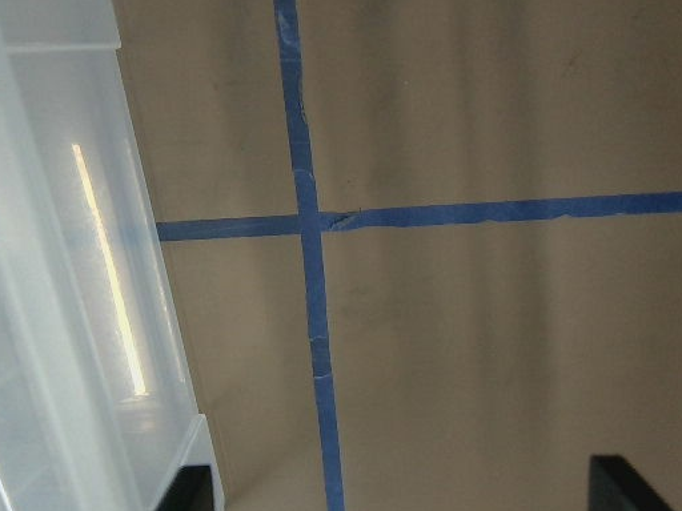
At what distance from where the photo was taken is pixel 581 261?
11.79 inches

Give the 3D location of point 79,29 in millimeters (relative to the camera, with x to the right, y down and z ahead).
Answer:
(-118, -102, 280)

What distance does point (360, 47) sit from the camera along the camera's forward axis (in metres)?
0.277

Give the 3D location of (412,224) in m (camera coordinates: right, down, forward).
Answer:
(0.035, -0.015, 0.301)

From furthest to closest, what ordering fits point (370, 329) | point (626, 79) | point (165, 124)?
point (370, 329), point (165, 124), point (626, 79)

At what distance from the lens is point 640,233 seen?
0.293 meters

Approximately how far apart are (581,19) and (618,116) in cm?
4.6

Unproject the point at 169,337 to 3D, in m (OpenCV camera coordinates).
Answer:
(-0.090, 0.043, 0.328)

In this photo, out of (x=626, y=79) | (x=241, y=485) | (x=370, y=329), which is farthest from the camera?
(x=241, y=485)

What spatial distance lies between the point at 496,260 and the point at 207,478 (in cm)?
20.0

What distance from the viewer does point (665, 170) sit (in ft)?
0.928

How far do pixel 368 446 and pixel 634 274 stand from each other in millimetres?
165

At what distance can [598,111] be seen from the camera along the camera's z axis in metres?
0.277

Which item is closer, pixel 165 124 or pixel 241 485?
pixel 165 124

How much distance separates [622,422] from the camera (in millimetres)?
325

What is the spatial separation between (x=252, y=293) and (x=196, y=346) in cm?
4.4

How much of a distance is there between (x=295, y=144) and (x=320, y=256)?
57mm

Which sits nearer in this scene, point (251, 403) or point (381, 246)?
point (381, 246)

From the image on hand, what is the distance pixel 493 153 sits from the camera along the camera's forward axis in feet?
0.942

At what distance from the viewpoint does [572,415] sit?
12.82 inches

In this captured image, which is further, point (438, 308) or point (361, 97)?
point (438, 308)

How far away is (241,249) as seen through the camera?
31.1cm
